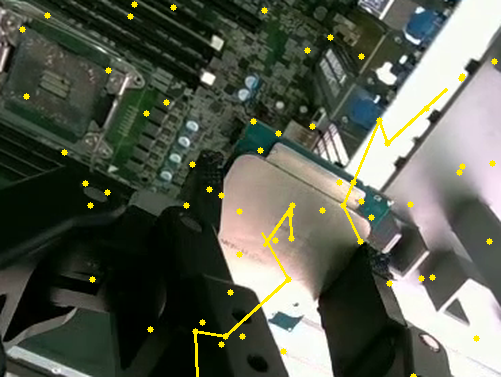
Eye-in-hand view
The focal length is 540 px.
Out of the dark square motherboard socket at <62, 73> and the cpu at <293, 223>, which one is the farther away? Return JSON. {"answer": "dark square motherboard socket"}
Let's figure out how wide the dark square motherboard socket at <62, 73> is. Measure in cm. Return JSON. {"answer_cm": 5.8}
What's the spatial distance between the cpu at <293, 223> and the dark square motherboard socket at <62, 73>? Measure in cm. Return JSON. {"answer_cm": 26.7}
